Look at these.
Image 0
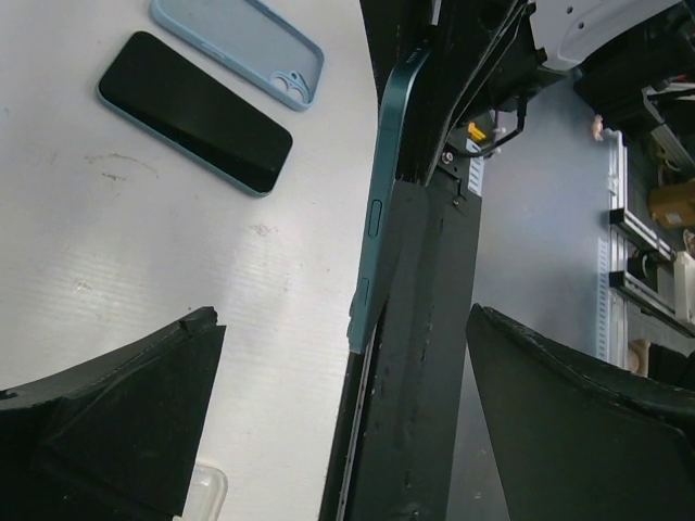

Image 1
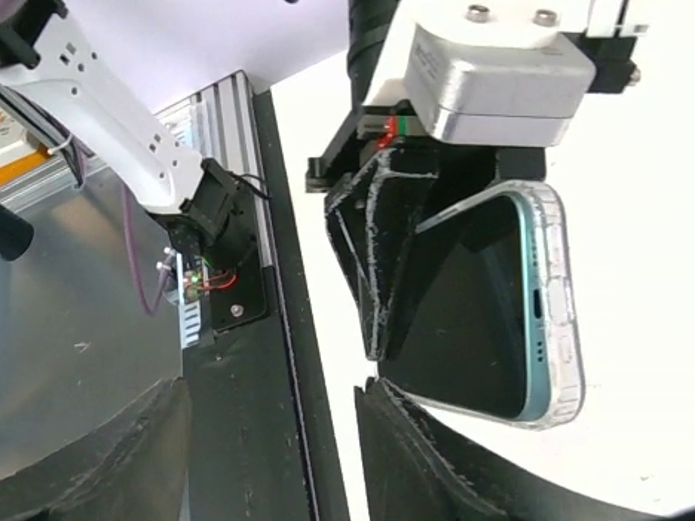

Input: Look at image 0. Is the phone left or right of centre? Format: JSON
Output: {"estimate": "left"}
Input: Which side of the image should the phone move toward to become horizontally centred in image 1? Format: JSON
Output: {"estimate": "left"}
